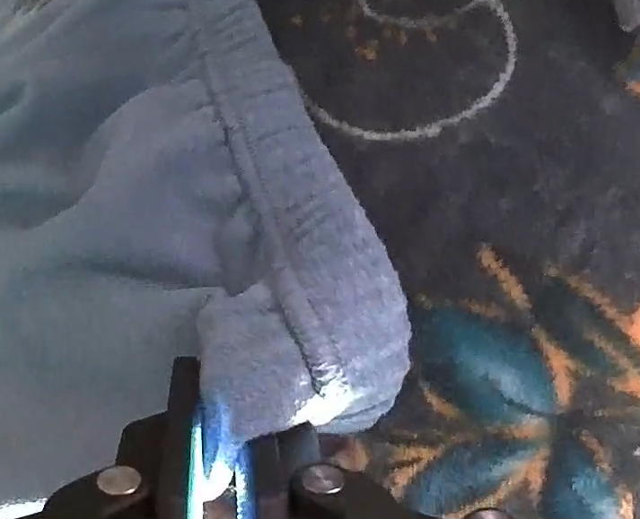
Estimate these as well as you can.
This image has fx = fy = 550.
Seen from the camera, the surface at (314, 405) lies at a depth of 11.4 centimeters.
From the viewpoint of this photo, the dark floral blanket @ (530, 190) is 13.2 centimeters away.
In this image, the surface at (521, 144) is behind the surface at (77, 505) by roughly 6.5 centimeters.
